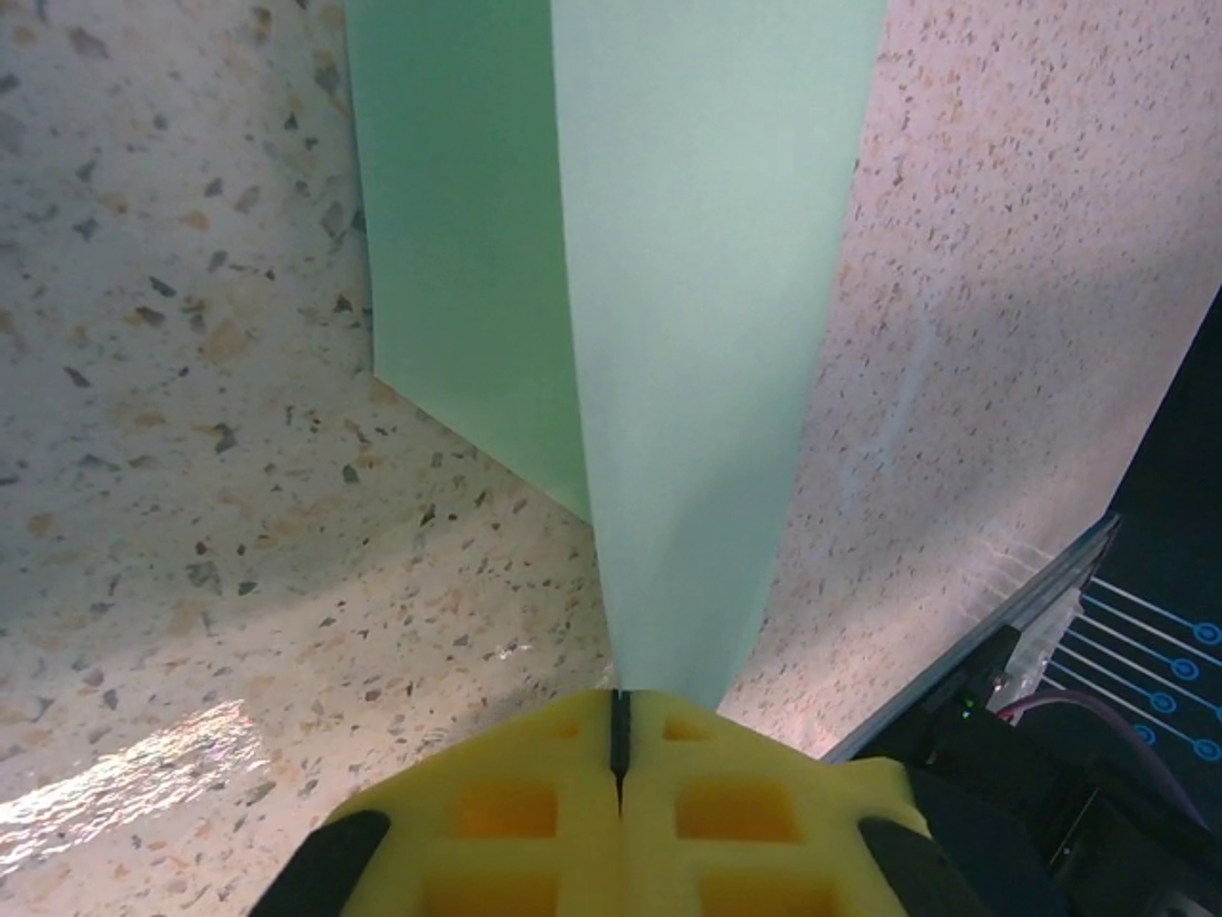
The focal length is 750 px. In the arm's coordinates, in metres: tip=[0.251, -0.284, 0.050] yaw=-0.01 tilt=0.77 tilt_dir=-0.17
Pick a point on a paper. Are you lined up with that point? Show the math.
Paper: pixel (625, 170)
Spot straight below the gripper: (448, 574)
Gap right in the image: about 0.036 m
Gap up in the image: about 0.055 m
Image right, in the arm's axes = (cos(yaw), sin(yaw)) = (cos(-0.01), sin(-0.01)) = (1.000, -0.010)
Image up, in the arm's axes = (-sin(yaw), cos(yaw)) = (0.010, 1.000)
Move = gap right * image right + gap up * image up = 0.036 * (1.000, -0.010) + 0.055 * (0.010, 1.000) = (0.037, 0.055) m
Target = tip + move = (0.251, -0.284) + (0.037, 0.055) = (0.288, -0.229) m
Distance to move = sqrt(0.037^2 + 0.055^2) = 0.066 m
Lined up (within 0.02 m)? 0.066 >= 0.02, so no
